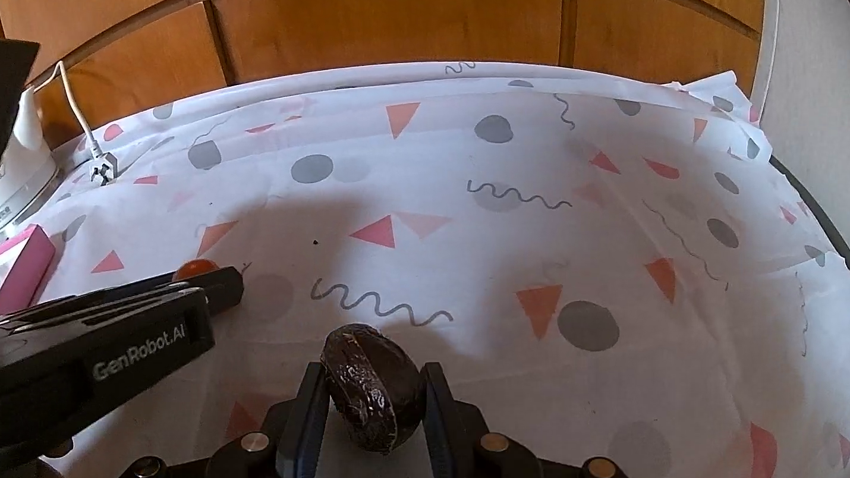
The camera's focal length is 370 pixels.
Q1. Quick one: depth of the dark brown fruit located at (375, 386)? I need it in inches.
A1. 3.8 inches.

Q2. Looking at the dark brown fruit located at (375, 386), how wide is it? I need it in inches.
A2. 1.0 inches.

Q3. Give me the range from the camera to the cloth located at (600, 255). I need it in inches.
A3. 6.7 inches.

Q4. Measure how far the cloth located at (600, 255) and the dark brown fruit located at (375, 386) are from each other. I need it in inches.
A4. 5.8 inches.

